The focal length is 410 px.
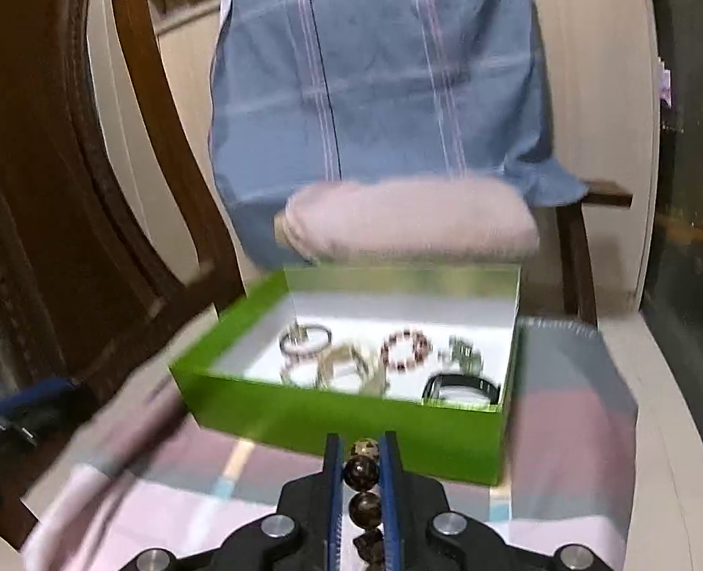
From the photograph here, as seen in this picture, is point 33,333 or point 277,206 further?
point 277,206

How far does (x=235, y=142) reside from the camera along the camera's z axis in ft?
3.588

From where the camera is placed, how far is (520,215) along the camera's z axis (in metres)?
0.559

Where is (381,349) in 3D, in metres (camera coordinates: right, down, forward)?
(0.031, 0.065, 0.416)

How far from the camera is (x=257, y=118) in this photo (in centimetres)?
109.9

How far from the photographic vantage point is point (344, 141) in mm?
1094

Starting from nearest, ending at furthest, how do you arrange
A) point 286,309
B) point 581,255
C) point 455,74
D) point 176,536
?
1. point 176,536
2. point 286,309
3. point 581,255
4. point 455,74

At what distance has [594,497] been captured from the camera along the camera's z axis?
0.209m

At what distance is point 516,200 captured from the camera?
0.635 meters

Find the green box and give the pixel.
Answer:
(342, 414)

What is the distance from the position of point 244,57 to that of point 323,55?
0.804 feet

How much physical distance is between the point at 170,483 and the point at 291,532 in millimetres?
286

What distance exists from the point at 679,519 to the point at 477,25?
1222mm

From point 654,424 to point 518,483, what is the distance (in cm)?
78.4

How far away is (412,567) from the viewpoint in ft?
0.209

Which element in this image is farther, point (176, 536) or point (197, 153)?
point (197, 153)

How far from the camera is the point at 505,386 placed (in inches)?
9.31

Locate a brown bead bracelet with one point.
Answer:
(362, 475)

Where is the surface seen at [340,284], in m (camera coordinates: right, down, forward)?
(-0.013, -0.001, 0.466)
